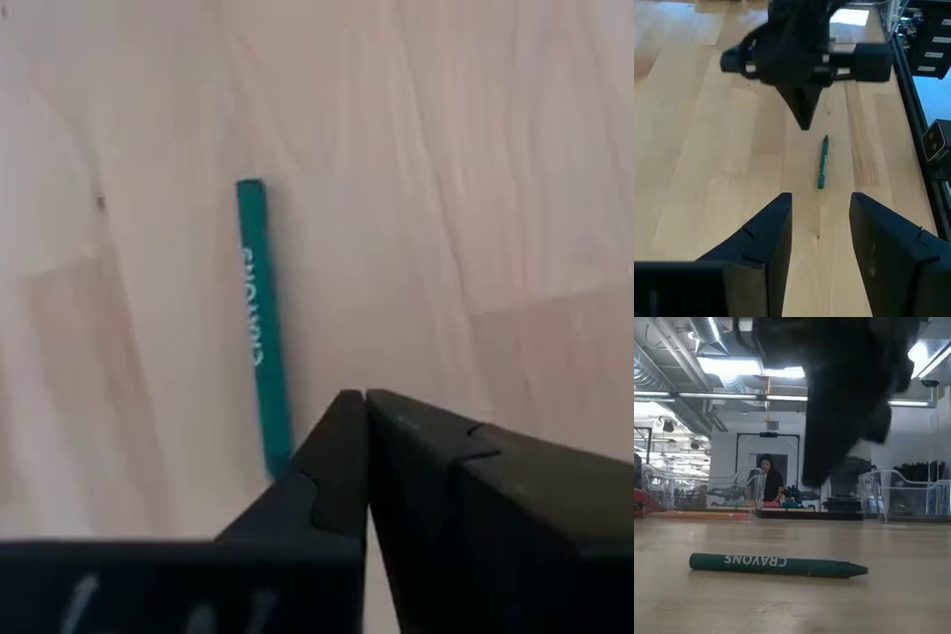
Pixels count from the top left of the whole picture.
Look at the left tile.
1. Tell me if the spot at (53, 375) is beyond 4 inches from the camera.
Yes.
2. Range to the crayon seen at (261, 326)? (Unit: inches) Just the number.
6.1
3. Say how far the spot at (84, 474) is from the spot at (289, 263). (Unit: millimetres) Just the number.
90
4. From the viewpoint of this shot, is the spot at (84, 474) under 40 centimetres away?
Yes.
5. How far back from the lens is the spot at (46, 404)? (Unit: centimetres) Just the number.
17.3
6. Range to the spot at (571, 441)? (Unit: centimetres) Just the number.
14.3
